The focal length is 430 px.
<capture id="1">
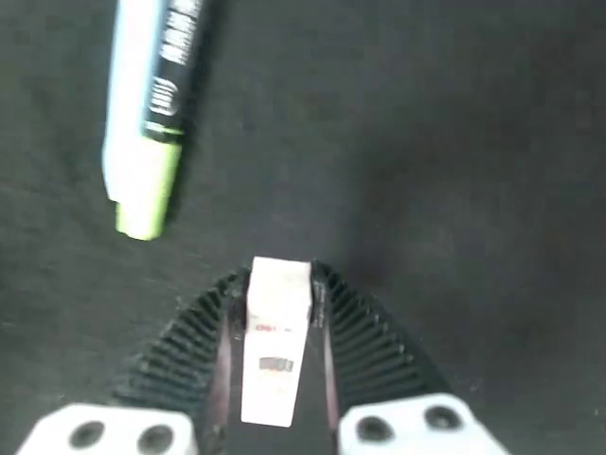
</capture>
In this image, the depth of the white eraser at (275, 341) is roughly 12.6 cm.
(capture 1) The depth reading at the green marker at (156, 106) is 14.7 cm.
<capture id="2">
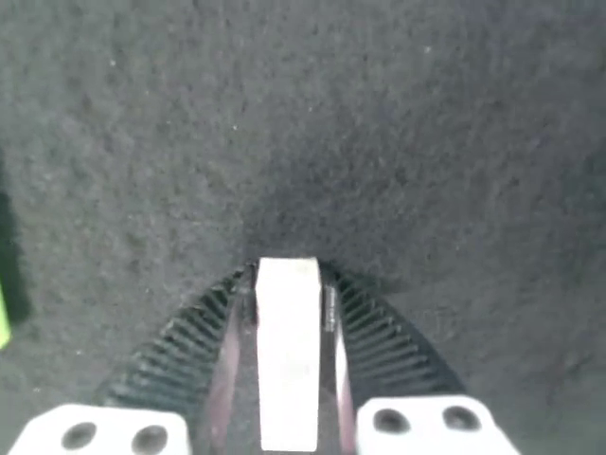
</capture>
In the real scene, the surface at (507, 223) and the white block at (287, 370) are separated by 7.0 cm, point to point.
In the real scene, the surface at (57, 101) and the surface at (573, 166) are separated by 11.5 cm, point to point.
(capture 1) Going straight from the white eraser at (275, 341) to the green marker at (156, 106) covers 8.8 cm.
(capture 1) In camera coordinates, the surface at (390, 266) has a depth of 17.9 cm.
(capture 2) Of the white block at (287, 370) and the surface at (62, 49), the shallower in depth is the surface at (62, 49).
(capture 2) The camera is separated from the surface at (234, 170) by 10.0 cm.
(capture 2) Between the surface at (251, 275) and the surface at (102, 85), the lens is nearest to the surface at (102, 85).
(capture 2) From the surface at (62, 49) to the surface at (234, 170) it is 4.3 cm.
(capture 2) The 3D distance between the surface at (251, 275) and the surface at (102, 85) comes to 5.7 cm.
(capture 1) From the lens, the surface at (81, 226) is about 17.5 cm away.
